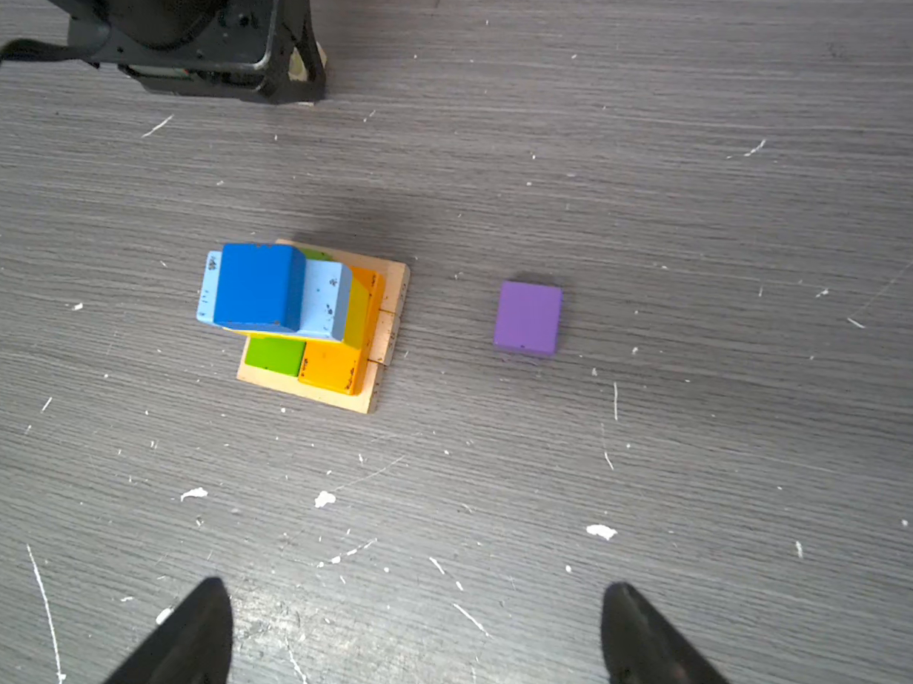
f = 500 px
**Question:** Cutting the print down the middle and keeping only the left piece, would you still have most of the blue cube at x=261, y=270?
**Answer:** Yes

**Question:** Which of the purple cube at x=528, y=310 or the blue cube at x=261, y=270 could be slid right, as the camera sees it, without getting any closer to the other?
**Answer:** The purple cube

